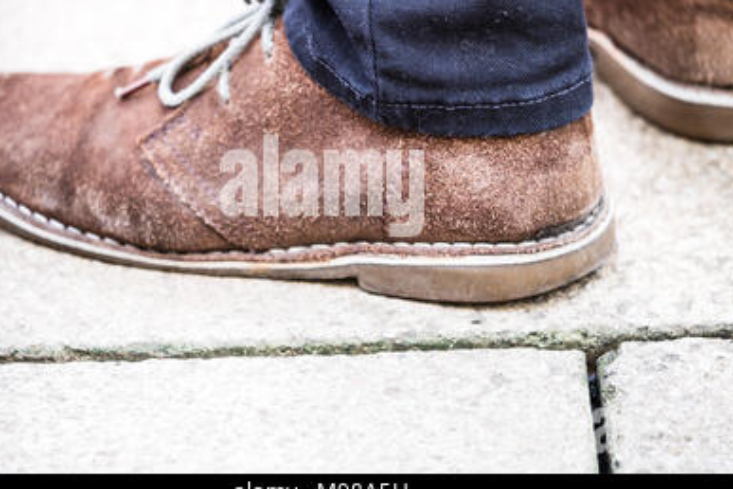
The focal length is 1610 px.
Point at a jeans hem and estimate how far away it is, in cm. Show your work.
Pixel: (453, 114)
Edge pixels: (298, 61), (578, 118)
Size in pixels = sqrt((578 - 298)**2 + (118 - 61)**2) = 286 px
Real size ~ 12.0 cm
Distance from the camera = focal length * real size / size in pixels = 1610 * 12.0 / 286 = 67.6 cm
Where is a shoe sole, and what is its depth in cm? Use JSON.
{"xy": [324, 258], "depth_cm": 72.2}
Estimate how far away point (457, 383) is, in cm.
67.5
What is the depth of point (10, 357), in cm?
70.1
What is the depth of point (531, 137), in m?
0.681
